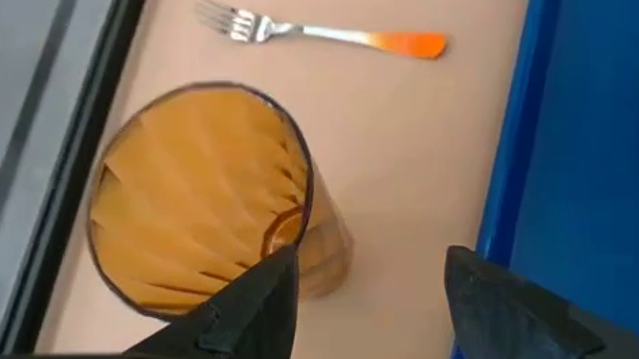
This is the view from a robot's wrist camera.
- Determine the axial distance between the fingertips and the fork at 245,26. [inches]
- 12.5 in
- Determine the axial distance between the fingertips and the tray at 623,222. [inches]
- 6.4 in
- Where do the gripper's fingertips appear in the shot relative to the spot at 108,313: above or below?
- above
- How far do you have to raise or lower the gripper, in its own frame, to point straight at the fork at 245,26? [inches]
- up by 2.2 in
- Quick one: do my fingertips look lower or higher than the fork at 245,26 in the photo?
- lower
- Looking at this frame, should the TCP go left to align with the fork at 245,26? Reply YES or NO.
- YES
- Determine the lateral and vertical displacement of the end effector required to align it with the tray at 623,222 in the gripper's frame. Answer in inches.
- right by 7.0 in and down by 2.5 in
